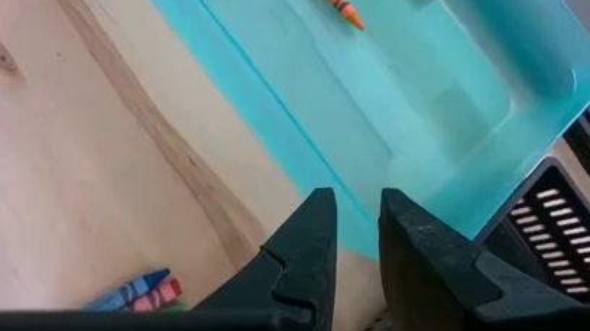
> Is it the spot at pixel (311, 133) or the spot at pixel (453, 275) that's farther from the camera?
the spot at pixel (311, 133)
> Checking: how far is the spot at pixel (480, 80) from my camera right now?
31.3 cm
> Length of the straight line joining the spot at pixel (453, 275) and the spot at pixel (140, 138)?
20.3 cm
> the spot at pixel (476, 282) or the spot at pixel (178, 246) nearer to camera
the spot at pixel (476, 282)
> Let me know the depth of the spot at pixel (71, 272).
22.1 cm
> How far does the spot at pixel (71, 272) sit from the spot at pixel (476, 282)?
20.3 cm
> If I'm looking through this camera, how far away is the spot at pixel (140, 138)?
24.1 cm
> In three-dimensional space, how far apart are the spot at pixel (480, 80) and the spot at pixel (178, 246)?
22.2 cm
